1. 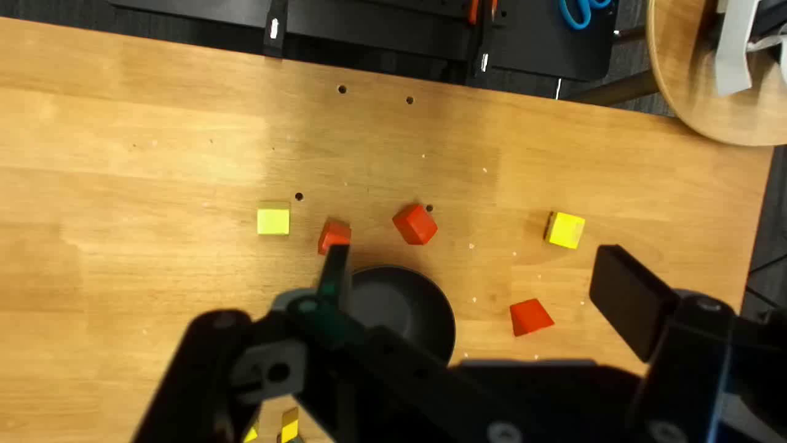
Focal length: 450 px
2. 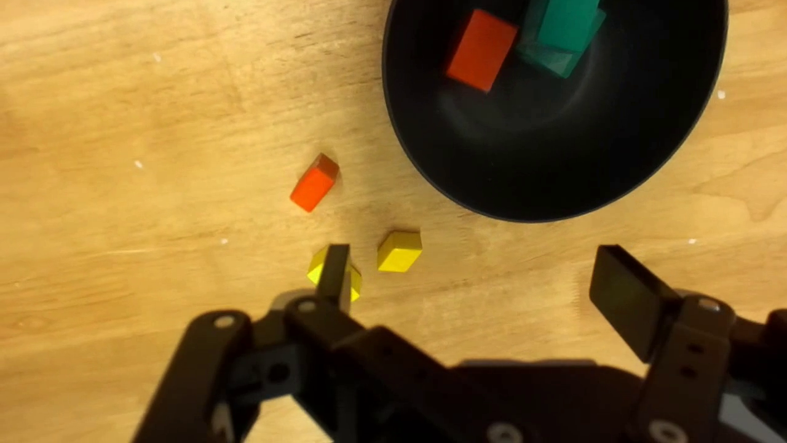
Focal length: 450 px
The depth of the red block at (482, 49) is 9.6 inches.
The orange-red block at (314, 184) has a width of 0.7 inches.
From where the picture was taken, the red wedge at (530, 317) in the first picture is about 23.2 inches away.
